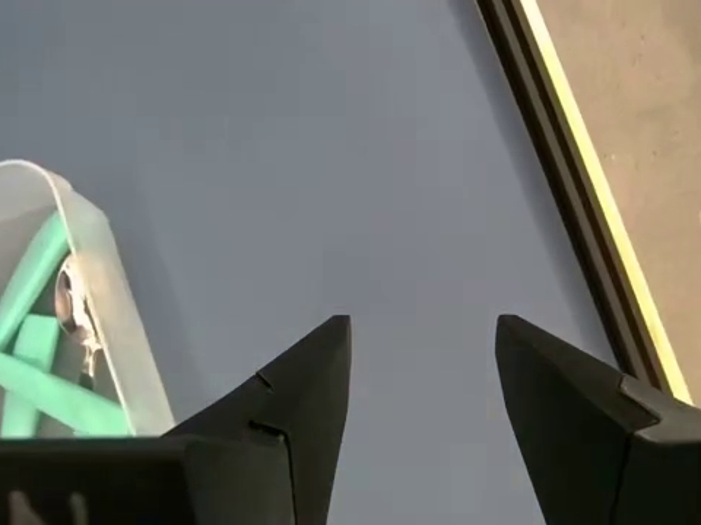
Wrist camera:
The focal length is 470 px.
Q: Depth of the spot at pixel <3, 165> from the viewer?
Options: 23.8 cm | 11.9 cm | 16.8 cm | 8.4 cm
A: 23.8 cm
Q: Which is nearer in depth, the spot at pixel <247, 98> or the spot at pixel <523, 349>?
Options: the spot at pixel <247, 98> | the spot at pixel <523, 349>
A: the spot at pixel <523, 349>
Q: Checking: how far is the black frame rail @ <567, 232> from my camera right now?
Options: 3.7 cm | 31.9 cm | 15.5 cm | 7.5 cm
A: 31.9 cm
